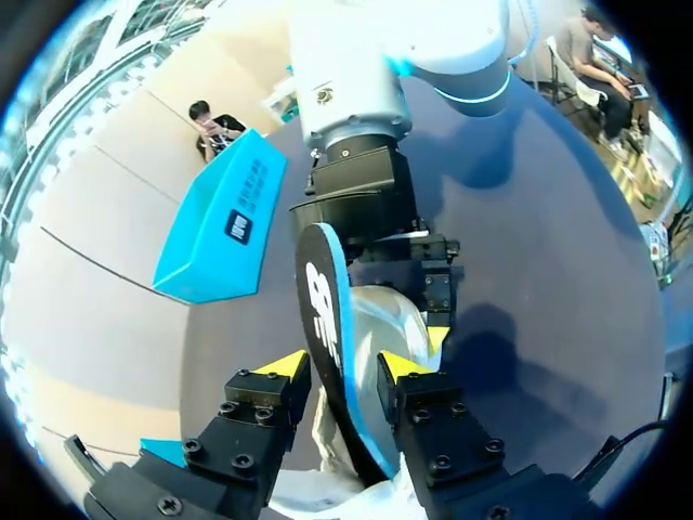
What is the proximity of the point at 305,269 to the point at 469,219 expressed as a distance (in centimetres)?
22.4

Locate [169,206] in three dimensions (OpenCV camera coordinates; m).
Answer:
(-1.444, -0.486, 1.439)

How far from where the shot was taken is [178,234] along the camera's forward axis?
0.518 metres

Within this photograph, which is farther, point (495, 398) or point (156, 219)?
point (156, 219)

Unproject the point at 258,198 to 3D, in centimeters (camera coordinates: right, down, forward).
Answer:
(-18.0, -13.9, 44.2)

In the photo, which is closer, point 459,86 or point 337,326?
point 337,326

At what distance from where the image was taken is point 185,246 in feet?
1.761

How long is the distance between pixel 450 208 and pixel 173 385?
1.795 metres

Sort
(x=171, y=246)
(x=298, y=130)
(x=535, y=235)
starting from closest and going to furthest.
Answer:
(x=535, y=235) < (x=171, y=246) < (x=298, y=130)

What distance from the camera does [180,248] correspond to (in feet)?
1.705

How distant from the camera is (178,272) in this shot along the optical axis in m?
0.315

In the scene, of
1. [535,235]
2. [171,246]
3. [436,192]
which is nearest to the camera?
[535,235]

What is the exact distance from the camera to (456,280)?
23.3 centimetres

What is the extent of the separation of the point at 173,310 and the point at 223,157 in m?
1.348

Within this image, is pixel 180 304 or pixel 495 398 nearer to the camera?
pixel 495 398

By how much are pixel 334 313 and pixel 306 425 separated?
247mm

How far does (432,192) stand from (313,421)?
0.349 m

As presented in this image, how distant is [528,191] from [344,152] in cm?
24.7

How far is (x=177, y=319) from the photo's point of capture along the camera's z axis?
1.307 meters

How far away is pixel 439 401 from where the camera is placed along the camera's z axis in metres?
0.072

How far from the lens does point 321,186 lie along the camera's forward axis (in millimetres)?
171

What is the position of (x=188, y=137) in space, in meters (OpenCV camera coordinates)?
(-1.457, -1.201, 1.525)

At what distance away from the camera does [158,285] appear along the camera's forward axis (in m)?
0.393
